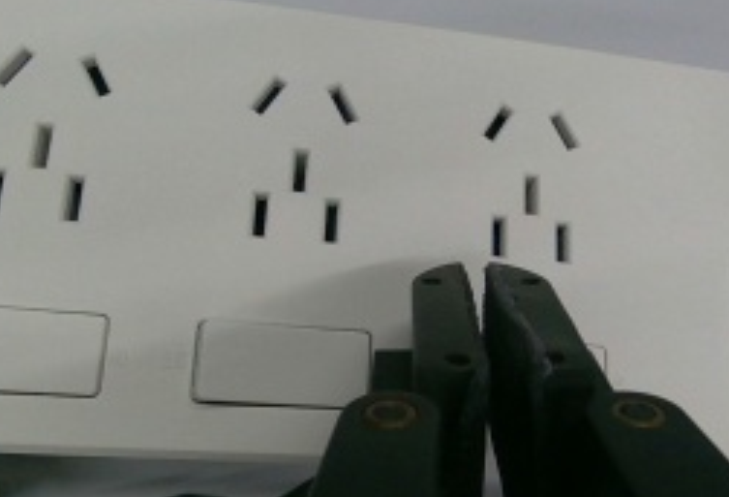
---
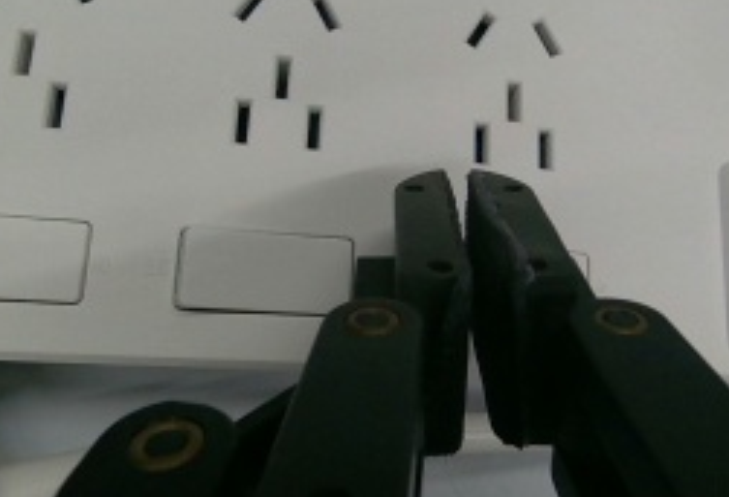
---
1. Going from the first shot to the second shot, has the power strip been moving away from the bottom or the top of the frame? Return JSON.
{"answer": "the bottom"}
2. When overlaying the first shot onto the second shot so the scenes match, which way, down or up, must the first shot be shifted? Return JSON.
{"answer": "up"}
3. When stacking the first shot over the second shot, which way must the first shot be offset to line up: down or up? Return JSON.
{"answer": "up"}
